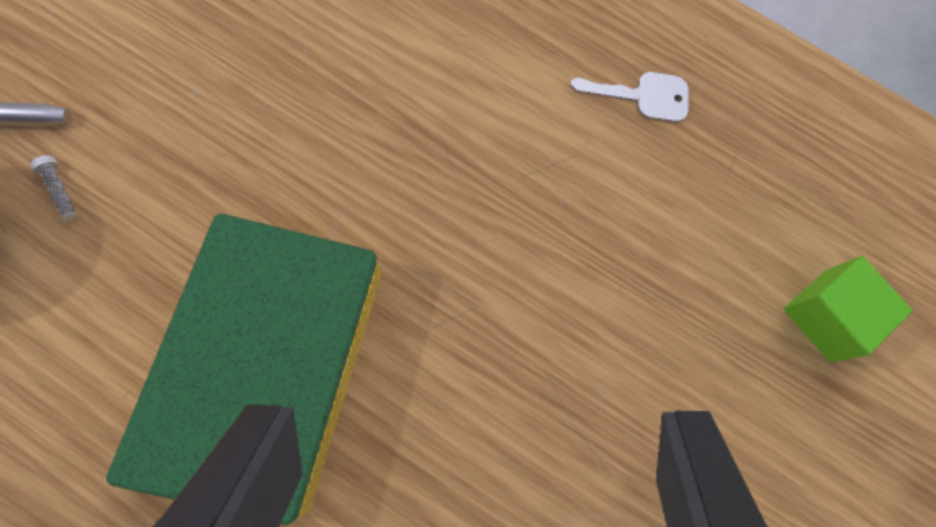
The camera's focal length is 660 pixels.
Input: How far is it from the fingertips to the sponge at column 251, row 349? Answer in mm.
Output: 113 millimeters.
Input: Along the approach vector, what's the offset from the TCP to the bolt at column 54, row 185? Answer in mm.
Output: 121 millimeters.
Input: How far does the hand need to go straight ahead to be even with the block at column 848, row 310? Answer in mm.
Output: 111 millimeters.
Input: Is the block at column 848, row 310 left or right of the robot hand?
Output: Right.
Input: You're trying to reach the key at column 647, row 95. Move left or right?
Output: Right.
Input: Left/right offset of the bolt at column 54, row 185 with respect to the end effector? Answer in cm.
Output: Left by 16 centimeters.
